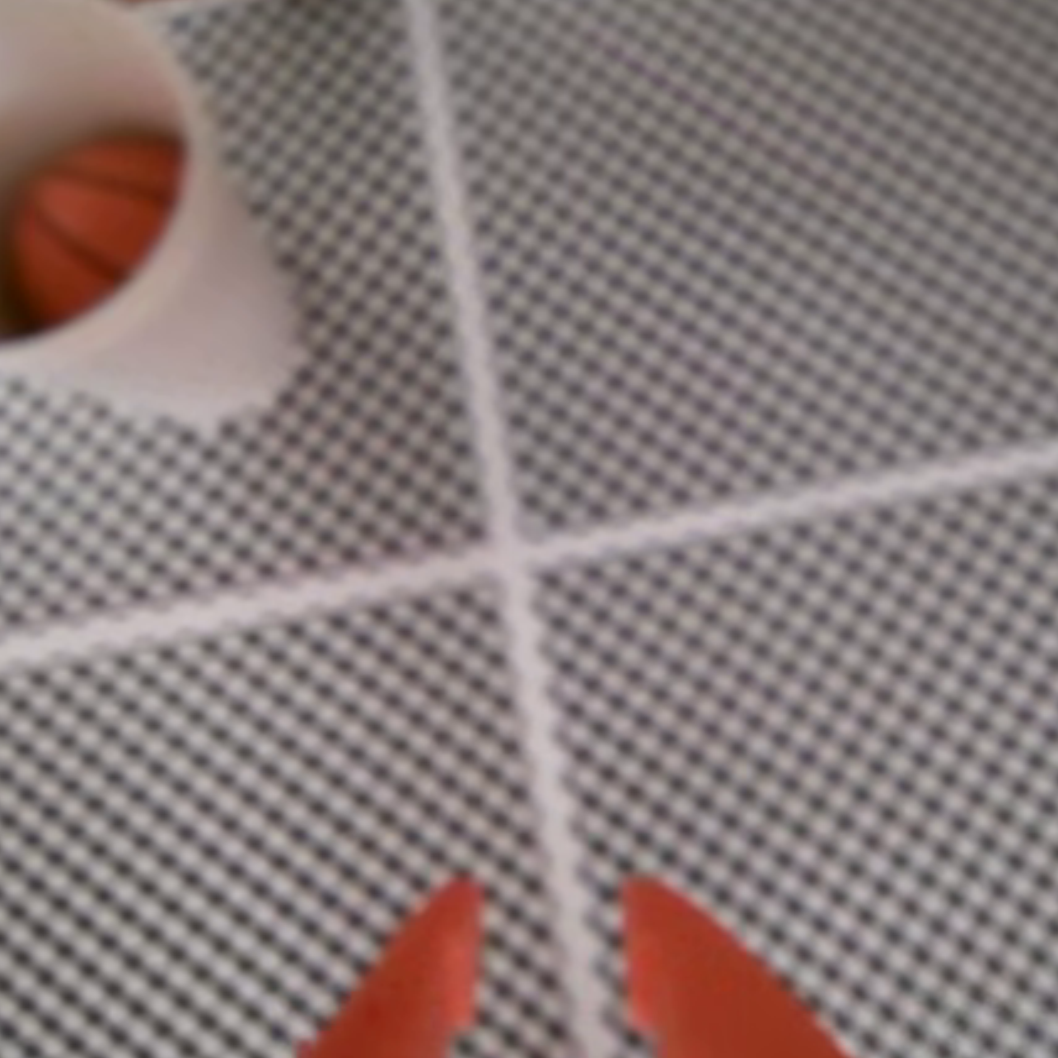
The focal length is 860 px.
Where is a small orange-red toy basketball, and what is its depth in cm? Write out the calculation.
Location: (97, 206)
Edge pixels: (17, 290), (167, 139)
Size in the image = sqrt((167 - 17)^2 + (290 - 139)^2) = 213 px
True size ≈ 5.7 cm
Depth = focal length * true size / size in the image = 860 * 5.7 / 213 = 23.0 cm
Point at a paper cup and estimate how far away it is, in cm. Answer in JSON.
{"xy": [8, 75], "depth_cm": 21.7}
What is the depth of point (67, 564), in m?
0.271
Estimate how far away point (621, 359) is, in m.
0.282
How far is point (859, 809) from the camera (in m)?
0.261
